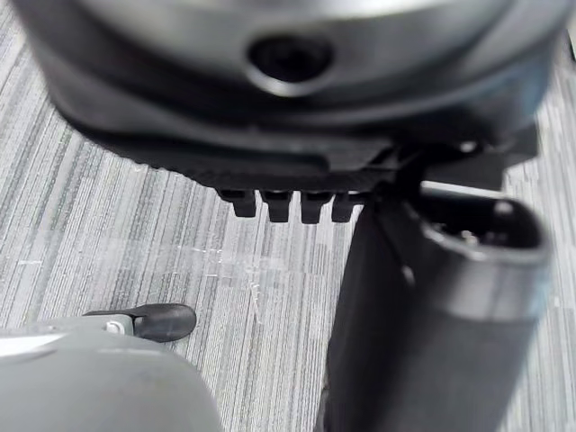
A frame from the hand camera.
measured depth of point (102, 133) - 7 cm
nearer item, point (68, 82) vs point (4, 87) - point (68, 82)
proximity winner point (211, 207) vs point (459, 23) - point (459, 23)
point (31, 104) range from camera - 58 cm
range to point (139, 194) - 58 cm
